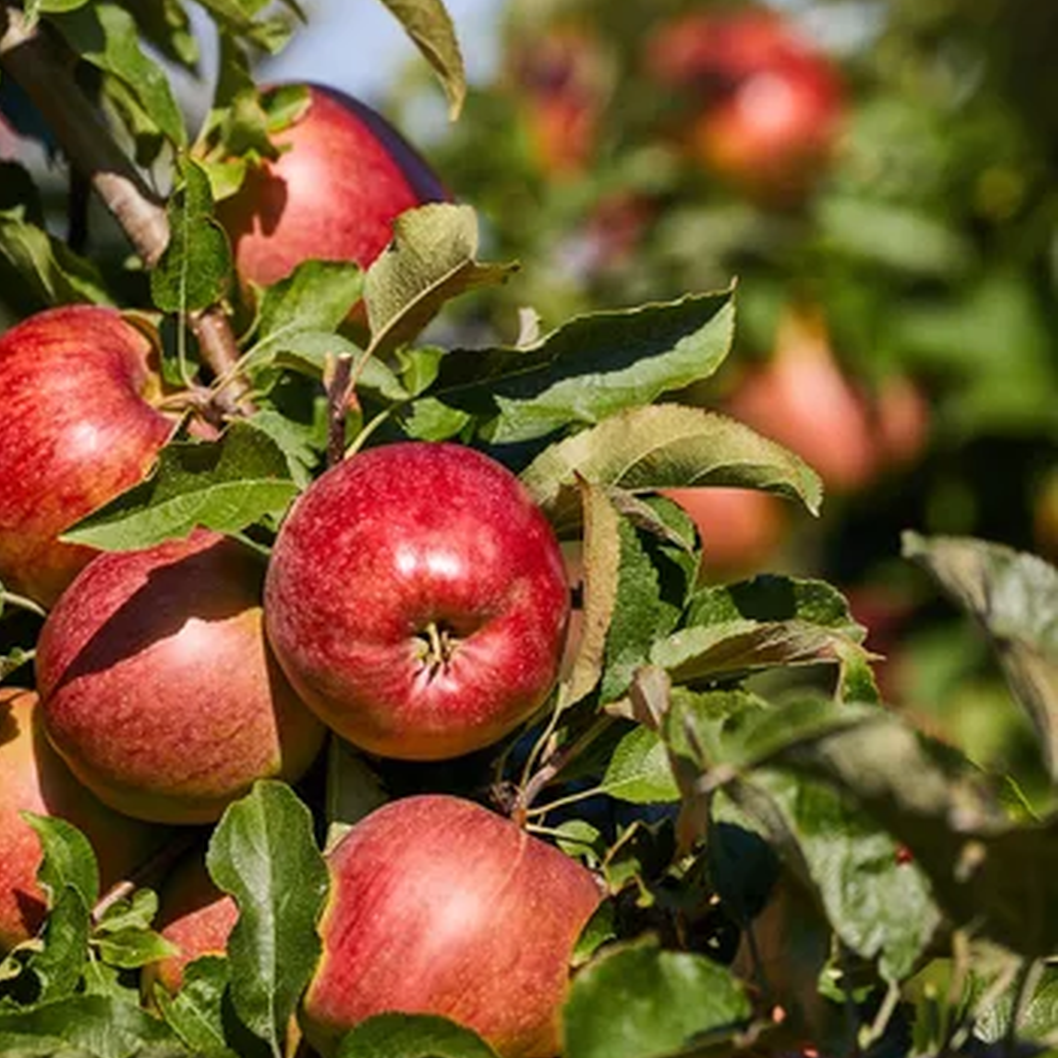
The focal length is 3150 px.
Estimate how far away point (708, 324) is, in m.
0.857
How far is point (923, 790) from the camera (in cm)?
64.8
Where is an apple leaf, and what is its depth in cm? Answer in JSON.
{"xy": [34, 1056], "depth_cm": 70.5}
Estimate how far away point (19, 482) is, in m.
0.837
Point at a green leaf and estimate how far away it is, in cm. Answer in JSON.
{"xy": [666, 457], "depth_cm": 81.1}
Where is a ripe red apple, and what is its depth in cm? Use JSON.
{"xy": [418, 600], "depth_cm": 76.4}
